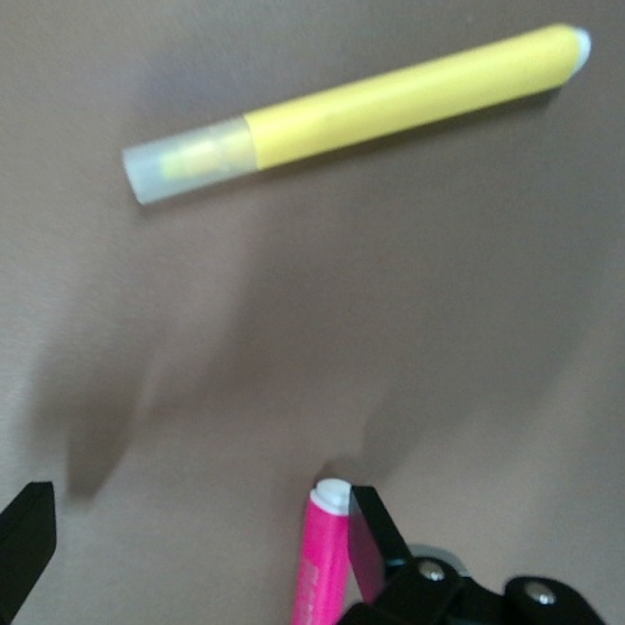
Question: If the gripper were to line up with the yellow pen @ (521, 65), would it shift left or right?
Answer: right

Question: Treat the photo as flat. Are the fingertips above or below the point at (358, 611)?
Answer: above

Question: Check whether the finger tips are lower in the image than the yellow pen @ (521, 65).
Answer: yes

